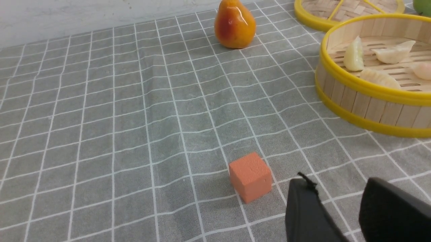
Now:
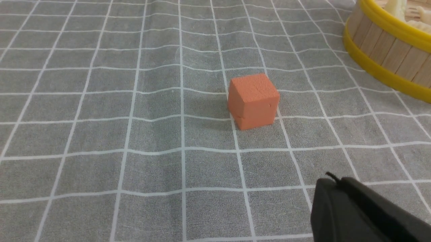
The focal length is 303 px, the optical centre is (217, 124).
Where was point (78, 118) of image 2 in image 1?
[115, 225]
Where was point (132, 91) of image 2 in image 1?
[151, 188]
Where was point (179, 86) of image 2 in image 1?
[188, 174]
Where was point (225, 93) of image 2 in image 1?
[227, 170]
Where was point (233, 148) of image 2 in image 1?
[244, 222]
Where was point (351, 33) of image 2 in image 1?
[320, 85]
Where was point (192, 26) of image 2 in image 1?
[186, 107]
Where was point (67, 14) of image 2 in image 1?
[80, 122]
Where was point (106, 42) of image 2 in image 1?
[120, 144]
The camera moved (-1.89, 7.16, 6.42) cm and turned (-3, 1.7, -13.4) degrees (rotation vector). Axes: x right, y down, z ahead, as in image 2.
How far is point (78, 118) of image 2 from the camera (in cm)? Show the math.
Match in image 1: (115, 225)
Lens distortion: small
With the camera's turn undone = (115, 225) rotated by (3, -1.7, 13.4) degrees = (88, 182)
Disparity in y = 182 - 118 = 64 px
Pixels from centre = 182 - 124 = 58 px
Depth = (focal length · move down - pixels from centre · move ahead) / disparity = (303 · 7.16 - 58 · 6.42) / 64 = (2169.48 - 372.36) / 64 = 1797.12 / 64 = 28.1 cm
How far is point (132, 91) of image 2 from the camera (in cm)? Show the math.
Match in image 1: (151, 188)
Lens distortion: small
With the camera's turn undone = (151, 188) rotated by (3, -1.7, 13.4) degrees = (131, 154)
Disparity in y = 154 - 91 = 63 px
Pixels from centre = 154 - 124 = 30 px
Depth = (focal length · move down - pixels from centre · move ahead) / disparity = (303 · 7.16 - 30 · 6.42) / 63 = (2169.48 - 192.6) / 63 = 1976.88 / 63 = 31.4 cm
